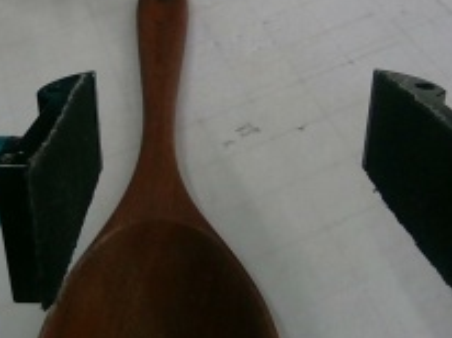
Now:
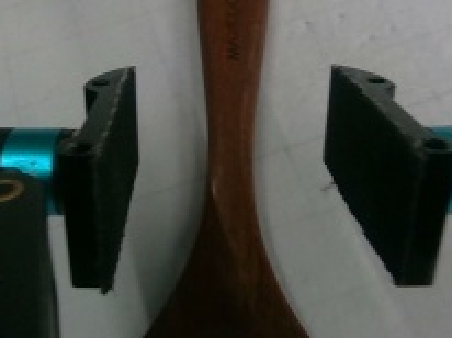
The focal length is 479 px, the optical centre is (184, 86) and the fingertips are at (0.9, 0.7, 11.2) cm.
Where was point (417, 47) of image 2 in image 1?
[290, 51]
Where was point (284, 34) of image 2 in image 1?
[198, 50]
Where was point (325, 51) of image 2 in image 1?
[227, 59]
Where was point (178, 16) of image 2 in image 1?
[125, 43]
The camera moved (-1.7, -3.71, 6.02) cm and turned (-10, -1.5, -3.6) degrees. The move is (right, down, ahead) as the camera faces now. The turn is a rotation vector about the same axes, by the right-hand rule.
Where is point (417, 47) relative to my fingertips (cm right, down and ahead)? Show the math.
In image 1: (290, 51)
Lens distortion: small
Without the rotation = (290, 51) rotated by (10, 1.5, 3.6) degrees = (311, -28)
Disparity in x = 311 − 417 = -106 px
Pixels from centre = 311 − 184 = 127 px
Depth = (focal length × move right − pixels from centre × move ahead) / disparity = (479 × (-1.7) − 127 × 6.02) / (-106) = (-814.3 − 764.54) / (-106) = -1578.84 / (-106) = 14.9 cm
Right of the camera = (x − centre x) × depth / focal length = (417 − 184) × 14.9 / 479 = 7.2 cm
Down from the camera = (y − centre y) × depth / focal length = (47 − 86) × 14.9 / 479 = -1.2 cm
From the fingertips = (right, down, depth) − fingertips = (7.2, -1.2, 14.9) − (0.9, 0.7, 11.2) = (6.3, -1.9, 3.7) cm
Between the fingers? no
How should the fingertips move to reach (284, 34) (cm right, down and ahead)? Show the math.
In image 1: (198, 50)
Lens distortion: small
Without the rotation = (198, 50) rotated by (10, 1.5, 3.6) degrees = (216, -35)
Disparity in y = -35 − 34 = -69 px
Pixels from centre = -35 − 86 = -121 px
Depth = (focal length × move down − pixels from centre × move ahead) / disparity = (479 × (-3.71) − (-121) × 6.02) / (-69) = (-1777.09 − (-728.42)) / (-69) = -1048.67 / (-69) = 15.2 cm
Right of the camera = (x − centre x) × depth / focal length = (284 − 184) × 15.2 / 479 = 3.2 cm
Down from the camera = (y − centre y) × depth / focal length = (34 − 86) × 15.2 / 479 = -1.7 cm
From the fingertips = (right, down, depth) − fingertips = (3.2, -1.7, 15.2) − (0.9, 0.7, 11.2) = (2.3, -2.4, 4.0) cm
Between the fingers? no
